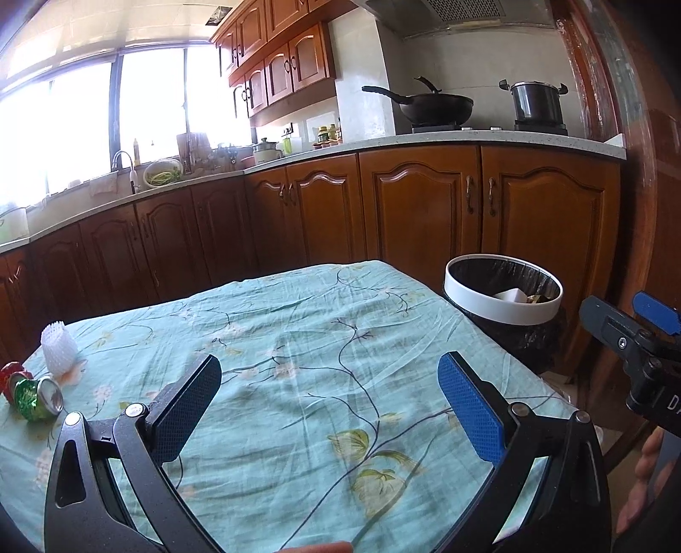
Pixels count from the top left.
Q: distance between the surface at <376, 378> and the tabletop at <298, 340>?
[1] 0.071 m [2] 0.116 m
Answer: [2] 0.116 m
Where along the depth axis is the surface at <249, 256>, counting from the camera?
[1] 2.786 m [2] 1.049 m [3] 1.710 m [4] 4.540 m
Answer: [3] 1.710 m
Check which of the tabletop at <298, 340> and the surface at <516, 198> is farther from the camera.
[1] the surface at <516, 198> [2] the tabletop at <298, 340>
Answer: [1] the surface at <516, 198>
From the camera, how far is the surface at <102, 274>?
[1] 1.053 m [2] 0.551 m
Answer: [1] 1.053 m
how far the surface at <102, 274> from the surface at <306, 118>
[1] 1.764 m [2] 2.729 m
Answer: [1] 1.764 m
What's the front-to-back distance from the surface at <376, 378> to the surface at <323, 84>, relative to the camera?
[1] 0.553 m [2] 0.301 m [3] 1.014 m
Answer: [3] 1.014 m
